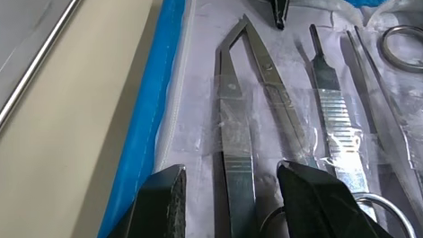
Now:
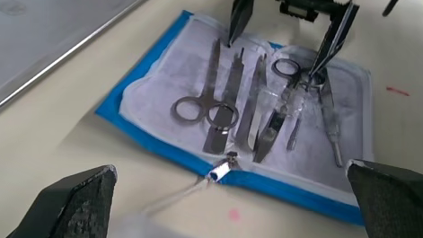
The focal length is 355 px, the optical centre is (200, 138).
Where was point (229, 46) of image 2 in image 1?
[282, 27]
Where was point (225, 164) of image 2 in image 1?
out of view
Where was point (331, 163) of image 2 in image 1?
out of view
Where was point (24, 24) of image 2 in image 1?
out of view
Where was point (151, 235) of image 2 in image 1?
out of view
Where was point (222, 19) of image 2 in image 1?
out of view
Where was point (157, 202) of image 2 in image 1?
out of view
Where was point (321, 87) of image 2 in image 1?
out of view
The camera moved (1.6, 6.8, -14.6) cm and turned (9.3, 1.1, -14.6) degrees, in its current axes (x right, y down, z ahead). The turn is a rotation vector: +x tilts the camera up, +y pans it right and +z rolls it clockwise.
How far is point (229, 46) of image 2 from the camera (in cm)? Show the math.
Same point in image 1: (282, 27)
Lens distortion: small
Without the rotation = (282, 27) rotated by (-9.3, -1.1, 14.6) degrees = (290, 110)
Disparity in y = 110 - 46 = 64 px
Pixels from centre = 110 - 138 = -28 px
Depth = (focal length * move down - pixels from centre * move ahead) / disparity = (355 * 6.8 - (-28) * (-14.6)) / 64 = (2414 - 408.8) / 64 = 2005.2 / 64 = 31.3 cm
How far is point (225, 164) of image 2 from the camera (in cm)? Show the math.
Same point in image 1: out of view, so can't triangulate
Depth by eye: about 21.6 cm
